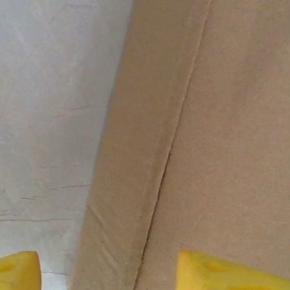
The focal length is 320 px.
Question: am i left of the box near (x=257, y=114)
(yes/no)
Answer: yes

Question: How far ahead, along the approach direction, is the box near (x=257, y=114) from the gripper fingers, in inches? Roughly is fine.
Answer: 1 inch

